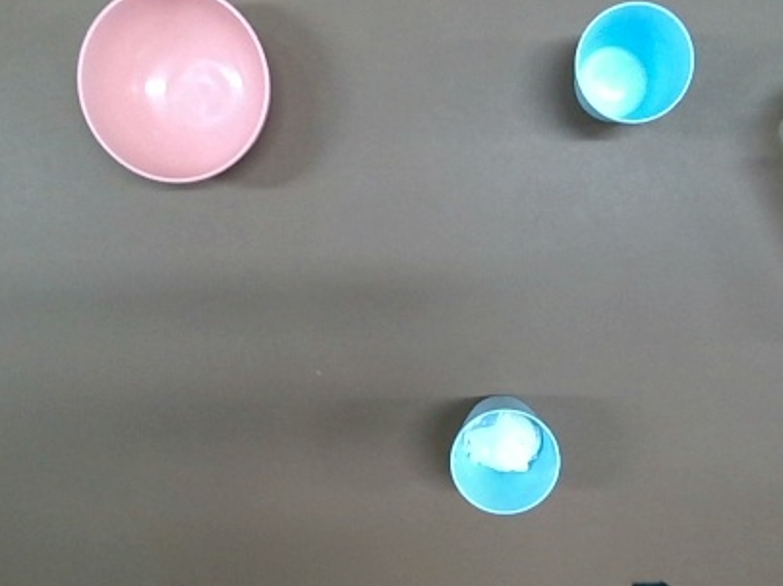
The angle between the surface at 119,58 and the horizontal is 44°.
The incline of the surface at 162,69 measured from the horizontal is 23°.
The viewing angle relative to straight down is 9°.
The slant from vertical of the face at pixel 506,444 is 75°.
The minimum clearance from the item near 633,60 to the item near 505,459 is 20.5 centimeters.
